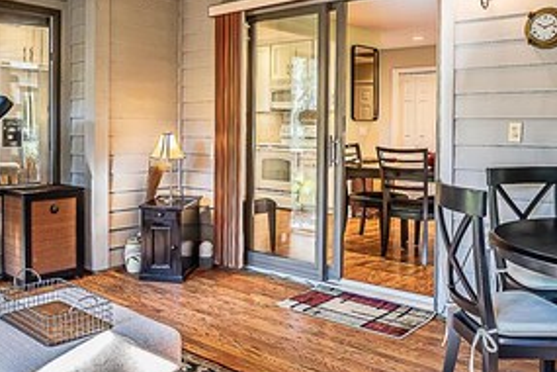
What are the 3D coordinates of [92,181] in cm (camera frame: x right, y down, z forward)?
(-162, -5, 496)

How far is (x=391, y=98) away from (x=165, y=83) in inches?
182

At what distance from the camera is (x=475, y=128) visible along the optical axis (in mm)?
3989

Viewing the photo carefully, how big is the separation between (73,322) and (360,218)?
536 cm

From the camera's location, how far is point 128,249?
5.09 metres

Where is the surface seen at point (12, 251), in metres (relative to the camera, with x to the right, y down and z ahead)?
(-2.19, 0.53, 4.69)

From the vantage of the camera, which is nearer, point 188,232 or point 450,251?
point 450,251

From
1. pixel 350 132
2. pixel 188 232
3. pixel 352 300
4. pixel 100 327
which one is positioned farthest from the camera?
pixel 350 132

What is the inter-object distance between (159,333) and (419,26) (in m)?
6.16

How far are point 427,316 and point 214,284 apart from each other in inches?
65.5

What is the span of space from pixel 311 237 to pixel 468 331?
7.97 feet

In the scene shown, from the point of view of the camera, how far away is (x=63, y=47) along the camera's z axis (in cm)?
508

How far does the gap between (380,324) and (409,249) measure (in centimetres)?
234

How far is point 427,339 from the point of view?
3.79m

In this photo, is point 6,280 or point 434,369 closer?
point 434,369

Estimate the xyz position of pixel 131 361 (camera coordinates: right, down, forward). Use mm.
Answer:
(-551, 640, 2197)

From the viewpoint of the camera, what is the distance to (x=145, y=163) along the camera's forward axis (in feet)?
17.7

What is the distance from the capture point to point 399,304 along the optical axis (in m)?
4.44

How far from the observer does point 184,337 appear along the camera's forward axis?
3.65 metres

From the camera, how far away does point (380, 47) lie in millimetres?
8967

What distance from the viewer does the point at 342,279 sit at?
4913mm

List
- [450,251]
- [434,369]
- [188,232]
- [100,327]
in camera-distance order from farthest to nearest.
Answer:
[188,232]
[434,369]
[450,251]
[100,327]
